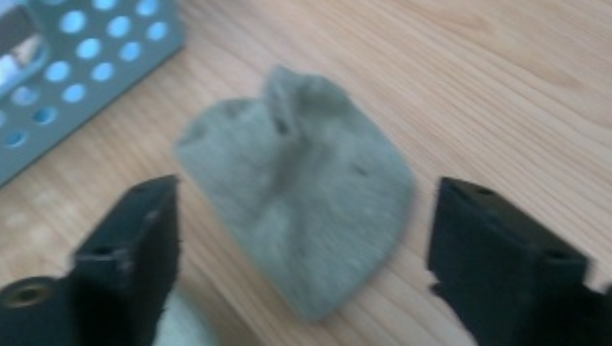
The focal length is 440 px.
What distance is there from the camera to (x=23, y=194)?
181 mm

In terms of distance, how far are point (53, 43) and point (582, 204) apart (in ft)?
0.710

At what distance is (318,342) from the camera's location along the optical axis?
16.4 cm

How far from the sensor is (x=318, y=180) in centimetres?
17.1

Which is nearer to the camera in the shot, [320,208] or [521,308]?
[521,308]

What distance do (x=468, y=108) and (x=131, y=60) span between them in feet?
0.502

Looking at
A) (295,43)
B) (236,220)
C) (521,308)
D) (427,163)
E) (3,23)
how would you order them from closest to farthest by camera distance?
(521,308), (3,23), (236,220), (427,163), (295,43)

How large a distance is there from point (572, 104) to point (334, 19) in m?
0.116

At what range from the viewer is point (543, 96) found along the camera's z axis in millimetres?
214

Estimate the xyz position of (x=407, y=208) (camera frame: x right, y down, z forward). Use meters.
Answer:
(0.039, 0.014, 0.179)

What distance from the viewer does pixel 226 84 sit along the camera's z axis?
209 millimetres

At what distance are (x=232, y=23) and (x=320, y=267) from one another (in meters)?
0.133

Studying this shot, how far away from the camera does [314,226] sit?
0.166m

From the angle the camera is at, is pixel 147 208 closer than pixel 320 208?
Yes

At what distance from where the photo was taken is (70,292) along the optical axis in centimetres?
6.4

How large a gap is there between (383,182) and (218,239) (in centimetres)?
7.0

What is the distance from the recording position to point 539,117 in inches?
8.23

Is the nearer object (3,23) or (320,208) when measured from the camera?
(3,23)

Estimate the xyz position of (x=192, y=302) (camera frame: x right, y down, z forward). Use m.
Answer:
(-0.045, 0.050, 0.167)

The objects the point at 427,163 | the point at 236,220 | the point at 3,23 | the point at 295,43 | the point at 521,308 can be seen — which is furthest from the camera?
the point at 295,43

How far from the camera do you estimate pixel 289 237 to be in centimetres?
16.2

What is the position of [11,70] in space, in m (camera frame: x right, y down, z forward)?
(-0.130, -0.045, 0.183)
